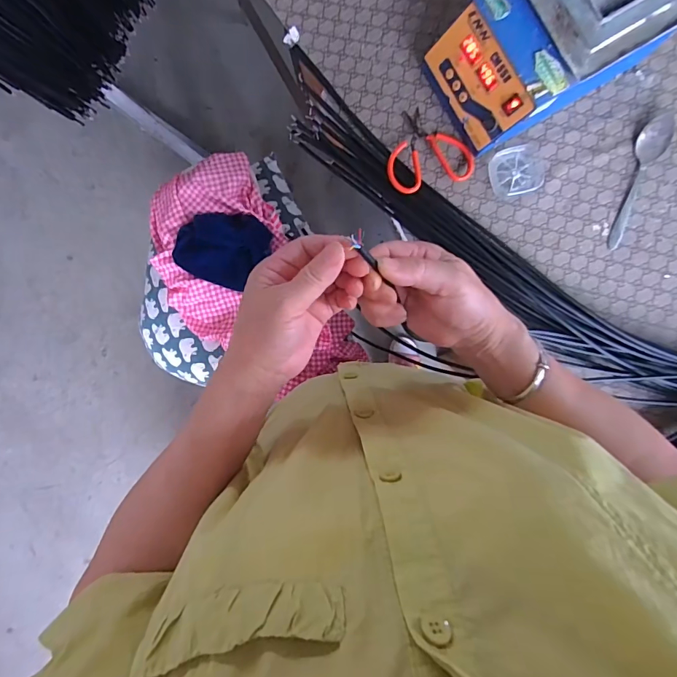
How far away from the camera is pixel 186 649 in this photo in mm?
167

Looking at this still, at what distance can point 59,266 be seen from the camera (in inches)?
45.43

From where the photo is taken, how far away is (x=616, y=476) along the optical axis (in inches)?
9.62

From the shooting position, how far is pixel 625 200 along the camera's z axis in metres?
0.51

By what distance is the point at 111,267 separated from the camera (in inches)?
46.39

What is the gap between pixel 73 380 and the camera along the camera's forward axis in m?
1.19

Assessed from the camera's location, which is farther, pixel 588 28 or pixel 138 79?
pixel 138 79

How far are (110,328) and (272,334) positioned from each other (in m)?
1.13

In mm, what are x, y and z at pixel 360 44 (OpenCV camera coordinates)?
(25, -373, 508)

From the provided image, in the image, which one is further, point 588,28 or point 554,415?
point 588,28

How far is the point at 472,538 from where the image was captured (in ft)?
0.69

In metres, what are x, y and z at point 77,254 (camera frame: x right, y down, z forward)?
(-0.779, -0.251, 1.167)

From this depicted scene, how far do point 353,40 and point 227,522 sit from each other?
22.07 inches

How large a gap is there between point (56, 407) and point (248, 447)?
117.1 centimetres

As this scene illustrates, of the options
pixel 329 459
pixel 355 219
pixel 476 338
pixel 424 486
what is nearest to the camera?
pixel 424 486

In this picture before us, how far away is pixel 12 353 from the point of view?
116.0cm

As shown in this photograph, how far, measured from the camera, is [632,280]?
519 mm

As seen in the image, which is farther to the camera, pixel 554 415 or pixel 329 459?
pixel 554 415

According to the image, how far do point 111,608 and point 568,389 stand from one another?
336mm

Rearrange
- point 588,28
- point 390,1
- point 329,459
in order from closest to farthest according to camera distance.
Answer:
point 329,459 → point 588,28 → point 390,1

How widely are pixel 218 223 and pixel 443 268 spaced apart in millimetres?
394

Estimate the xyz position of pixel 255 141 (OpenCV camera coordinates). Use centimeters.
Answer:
(-23.3, -54.2, 109.5)

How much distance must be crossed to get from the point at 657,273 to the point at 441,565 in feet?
1.60
